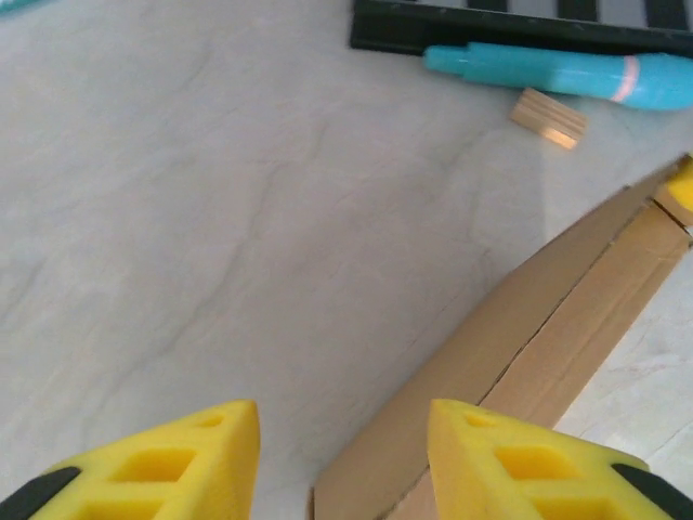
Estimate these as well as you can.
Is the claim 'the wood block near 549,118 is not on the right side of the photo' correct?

no

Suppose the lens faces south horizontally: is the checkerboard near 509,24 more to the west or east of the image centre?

west

